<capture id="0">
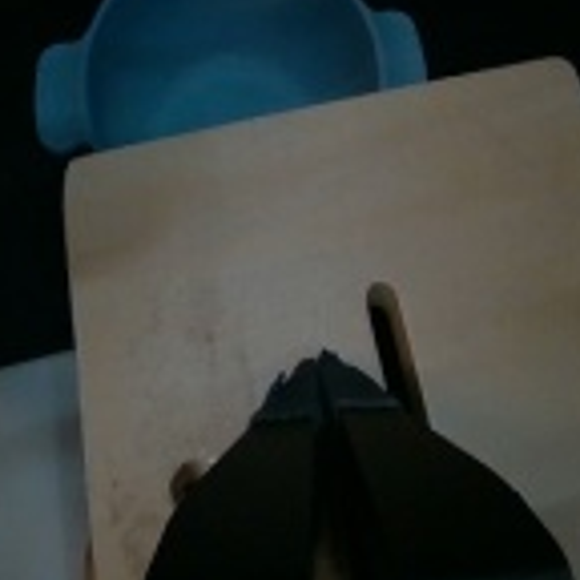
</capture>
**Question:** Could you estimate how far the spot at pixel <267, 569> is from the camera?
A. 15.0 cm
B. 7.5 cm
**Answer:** B

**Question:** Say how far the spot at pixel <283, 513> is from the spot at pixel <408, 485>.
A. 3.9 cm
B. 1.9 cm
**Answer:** B

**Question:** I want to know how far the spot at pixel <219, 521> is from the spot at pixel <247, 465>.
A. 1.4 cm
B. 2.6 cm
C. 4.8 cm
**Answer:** A

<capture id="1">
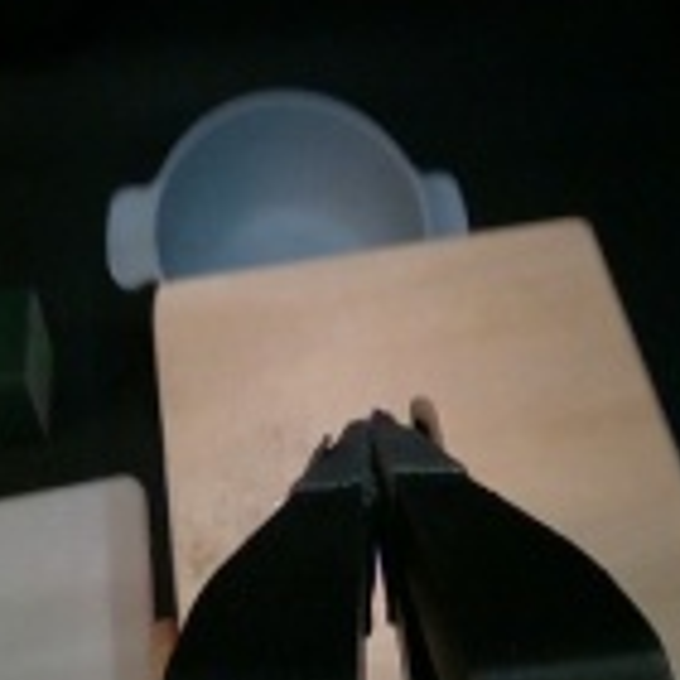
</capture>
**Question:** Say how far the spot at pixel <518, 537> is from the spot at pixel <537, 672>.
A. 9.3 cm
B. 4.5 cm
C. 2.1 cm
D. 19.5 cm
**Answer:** C

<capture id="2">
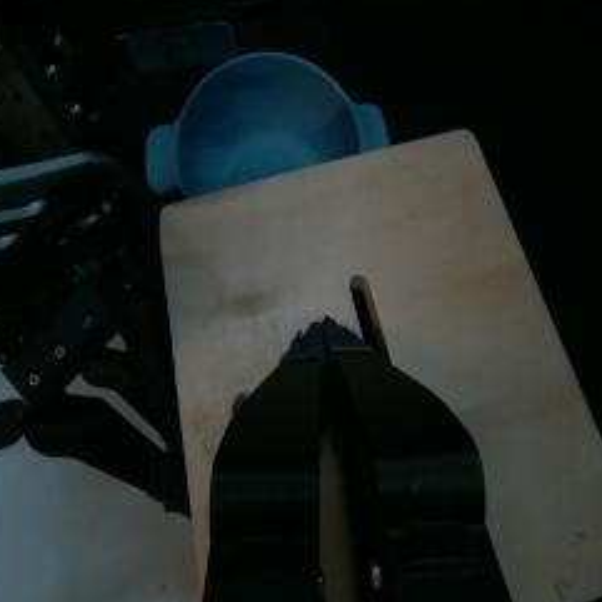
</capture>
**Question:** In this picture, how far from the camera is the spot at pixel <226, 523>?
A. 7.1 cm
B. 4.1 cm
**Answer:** A

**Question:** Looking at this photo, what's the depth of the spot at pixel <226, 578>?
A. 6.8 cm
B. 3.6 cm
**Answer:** A

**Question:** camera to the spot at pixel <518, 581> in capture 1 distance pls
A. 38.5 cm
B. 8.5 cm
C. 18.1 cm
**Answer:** B

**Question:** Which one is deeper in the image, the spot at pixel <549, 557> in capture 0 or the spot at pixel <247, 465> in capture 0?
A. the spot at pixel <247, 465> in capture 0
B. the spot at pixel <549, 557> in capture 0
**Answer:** A

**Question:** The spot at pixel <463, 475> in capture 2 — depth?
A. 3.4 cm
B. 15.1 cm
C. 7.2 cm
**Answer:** C

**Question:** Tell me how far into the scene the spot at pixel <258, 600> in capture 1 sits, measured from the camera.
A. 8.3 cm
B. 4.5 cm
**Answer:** A

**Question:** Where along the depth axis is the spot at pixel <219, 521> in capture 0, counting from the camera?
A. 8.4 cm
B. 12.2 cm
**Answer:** A

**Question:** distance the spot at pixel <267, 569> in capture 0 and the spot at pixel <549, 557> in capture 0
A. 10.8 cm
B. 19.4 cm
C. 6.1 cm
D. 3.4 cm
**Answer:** D

